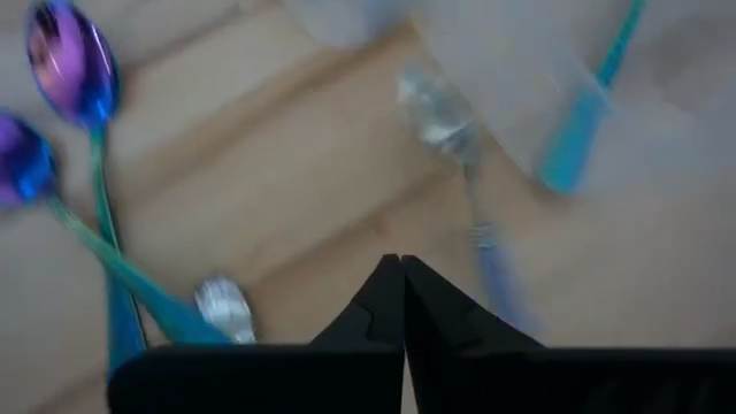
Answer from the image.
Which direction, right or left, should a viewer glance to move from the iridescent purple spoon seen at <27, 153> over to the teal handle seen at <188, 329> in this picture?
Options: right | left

right

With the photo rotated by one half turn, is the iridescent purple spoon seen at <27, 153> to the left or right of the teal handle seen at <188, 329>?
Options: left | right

right

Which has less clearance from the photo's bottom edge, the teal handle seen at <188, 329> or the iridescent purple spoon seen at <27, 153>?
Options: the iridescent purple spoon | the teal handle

the teal handle

